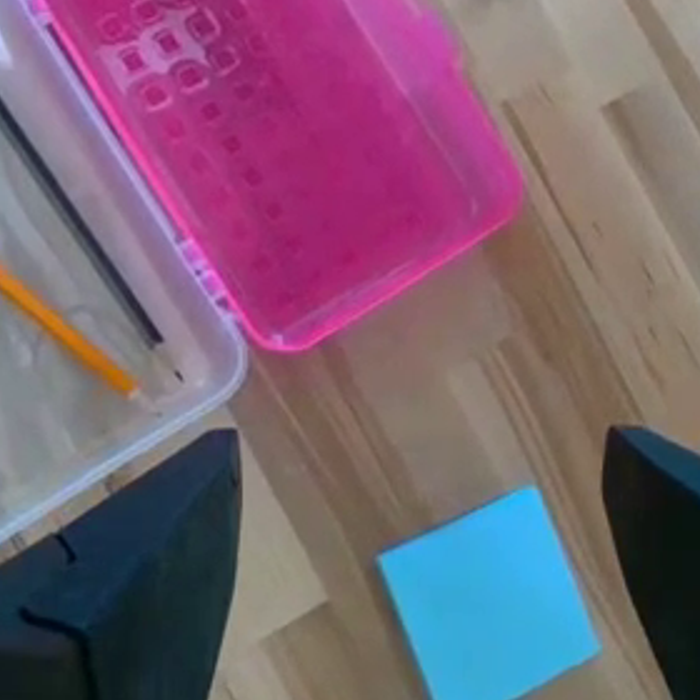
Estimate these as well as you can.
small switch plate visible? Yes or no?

no

The light-blue square less wide than 20 centimetres? Yes or no?

yes

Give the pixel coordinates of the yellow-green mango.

This photo doesn't show any yellow-green mango.

